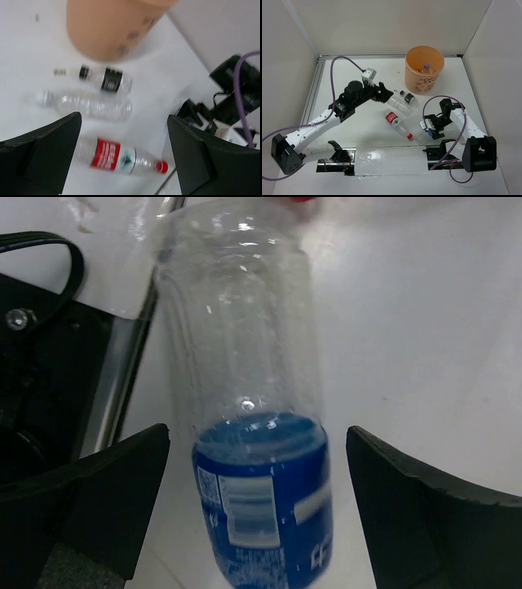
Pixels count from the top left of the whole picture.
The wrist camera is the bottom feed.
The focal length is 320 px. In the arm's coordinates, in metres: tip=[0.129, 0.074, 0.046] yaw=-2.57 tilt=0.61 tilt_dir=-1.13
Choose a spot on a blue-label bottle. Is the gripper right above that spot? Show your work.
Blue-label bottle: at (259, 443)
Spot straight below the gripper: (255, 431)
Gap right in the picture ≈ 0.001 m
Gap up in the picture ≈ 0.005 m (measured parallel to the ground, though from here the point appears below the landing spot)
Picture right, in the arm's axes = (cos(yaw), sin(yaw)) = (cos(-2.57), sin(-2.57)) = (-0.841, -0.541)
Picture up, in the arm's axes = (-sin(yaw), cos(yaw)) = (0.541, -0.841)
Move = gap right × picture right + gap up × picture up = 0.001 × (-0.841, -0.541) + 0.005 × (0.541, -0.841) = (0.002, -0.005) m
New position = tip + move = (0.129, 0.074) + (0.002, -0.005) = (0.131, 0.069) m
Distance to move = √(0.002² + (-0.005)²) = 0.005 m
Lined up (within 0.02 m)? 0.005 < 0.02, so yes
